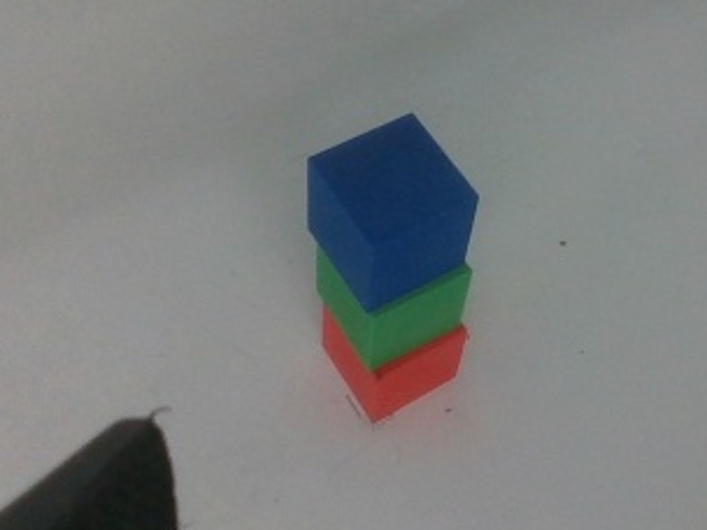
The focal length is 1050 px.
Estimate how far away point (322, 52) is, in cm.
65.1
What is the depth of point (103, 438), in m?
0.111
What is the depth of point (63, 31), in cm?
64.3
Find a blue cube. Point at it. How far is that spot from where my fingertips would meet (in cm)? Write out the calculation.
Where the fingertips would meet: at (505, 474), depth ≈ 11.9 cm
Blue cube: at (391, 196), depth ≈ 41.5 cm
Forward = object depth - fingertip depth = 41.5 - 11.9 = 29.6 cm
Right of the fingertips ≈ -3.5 cm
Down from the fingertips ≈ -3.9 cm
Distance = sqrt(forward^2 + right^2 + down^2) = sqrt(29.6^2 + (-3.5)^2 + (-3.9)^2) = 30.1 cm
